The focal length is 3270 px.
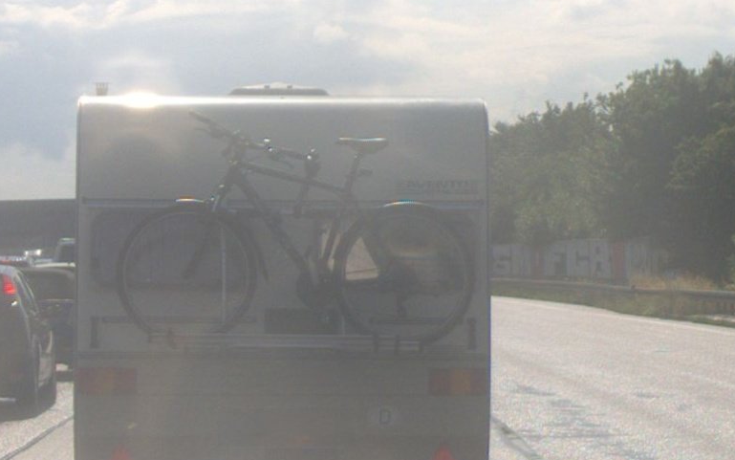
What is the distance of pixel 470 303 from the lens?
16541mm

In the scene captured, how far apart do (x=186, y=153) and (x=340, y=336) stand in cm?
126

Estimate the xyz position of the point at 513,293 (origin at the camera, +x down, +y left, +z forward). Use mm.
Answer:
(318, -736, 16564)

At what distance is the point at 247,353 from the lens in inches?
638

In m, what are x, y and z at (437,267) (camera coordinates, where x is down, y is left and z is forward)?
(0.22, -0.42, 20.07)

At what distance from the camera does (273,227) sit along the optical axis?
16.5 meters

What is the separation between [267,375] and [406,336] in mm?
781

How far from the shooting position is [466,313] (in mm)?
16541

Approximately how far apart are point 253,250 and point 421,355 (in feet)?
3.25

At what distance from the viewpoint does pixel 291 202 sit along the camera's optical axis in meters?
16.6

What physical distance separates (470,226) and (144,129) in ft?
5.89

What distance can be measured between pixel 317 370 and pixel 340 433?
1.14 feet

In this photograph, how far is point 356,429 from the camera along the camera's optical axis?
16619 millimetres

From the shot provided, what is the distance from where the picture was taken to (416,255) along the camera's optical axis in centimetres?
1996

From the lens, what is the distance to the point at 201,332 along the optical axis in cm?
1645

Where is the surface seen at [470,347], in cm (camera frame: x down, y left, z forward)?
(59, -52, 1648)

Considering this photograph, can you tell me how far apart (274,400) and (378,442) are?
577 millimetres

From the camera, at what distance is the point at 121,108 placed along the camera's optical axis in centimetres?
1674
